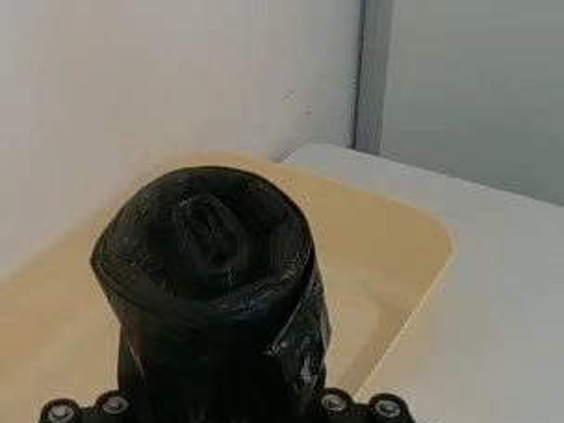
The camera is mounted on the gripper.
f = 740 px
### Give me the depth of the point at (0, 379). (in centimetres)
about 48.8 centimetres

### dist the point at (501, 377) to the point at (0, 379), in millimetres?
about 352 millimetres

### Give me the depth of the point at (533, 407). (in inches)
about 19.7 inches

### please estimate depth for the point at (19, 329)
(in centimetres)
about 49.7 centimetres

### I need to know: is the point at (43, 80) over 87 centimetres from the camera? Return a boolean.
false

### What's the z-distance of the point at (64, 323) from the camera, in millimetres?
about 536 millimetres

